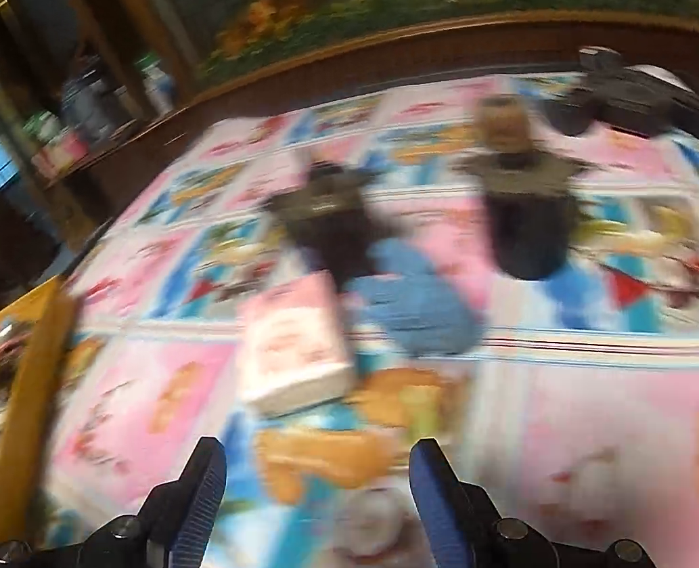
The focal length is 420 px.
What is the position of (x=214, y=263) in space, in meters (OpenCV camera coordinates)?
(-0.117, -0.020, 0.349)

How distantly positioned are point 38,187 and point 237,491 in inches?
98.73

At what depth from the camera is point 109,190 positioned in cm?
164.7

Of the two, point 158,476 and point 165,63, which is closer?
point 158,476

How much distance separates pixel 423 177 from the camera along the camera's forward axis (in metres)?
0.34

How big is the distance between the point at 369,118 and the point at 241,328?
13.18 inches

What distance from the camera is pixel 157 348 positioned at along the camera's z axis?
288mm

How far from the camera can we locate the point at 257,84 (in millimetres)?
1287

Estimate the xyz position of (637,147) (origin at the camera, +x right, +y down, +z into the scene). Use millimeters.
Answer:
(251, -127, 284)

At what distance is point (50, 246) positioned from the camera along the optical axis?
3.18 m

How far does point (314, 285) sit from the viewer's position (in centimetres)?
23.5

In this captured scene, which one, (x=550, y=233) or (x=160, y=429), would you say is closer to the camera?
(x=550, y=233)

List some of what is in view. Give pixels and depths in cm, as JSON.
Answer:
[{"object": "pink pack", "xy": [292, 344], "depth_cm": 19.9}, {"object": "patterned desk", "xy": [627, 412], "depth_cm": 14.7}, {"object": "blue cloth", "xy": [424, 304], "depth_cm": 18.1}]

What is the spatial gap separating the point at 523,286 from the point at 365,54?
1.14 meters

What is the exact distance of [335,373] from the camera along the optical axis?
0.619ft

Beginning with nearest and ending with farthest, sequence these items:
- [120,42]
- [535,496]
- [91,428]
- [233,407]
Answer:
[535,496]
[233,407]
[91,428]
[120,42]

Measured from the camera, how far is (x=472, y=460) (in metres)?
0.16

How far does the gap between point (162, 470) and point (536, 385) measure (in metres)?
0.20
